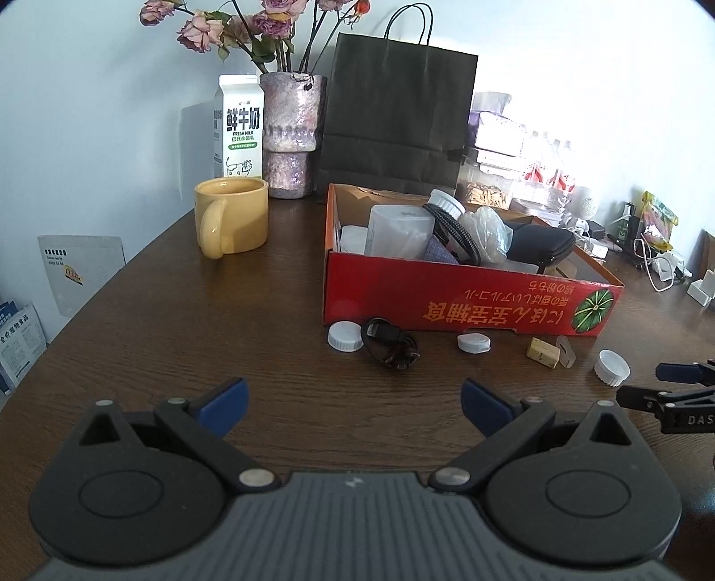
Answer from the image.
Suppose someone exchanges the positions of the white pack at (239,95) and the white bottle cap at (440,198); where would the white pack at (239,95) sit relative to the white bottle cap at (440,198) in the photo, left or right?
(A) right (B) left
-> A
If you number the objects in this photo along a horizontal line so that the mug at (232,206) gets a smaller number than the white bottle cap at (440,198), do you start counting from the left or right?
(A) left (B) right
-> A
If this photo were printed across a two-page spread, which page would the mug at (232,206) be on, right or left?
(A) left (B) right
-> A
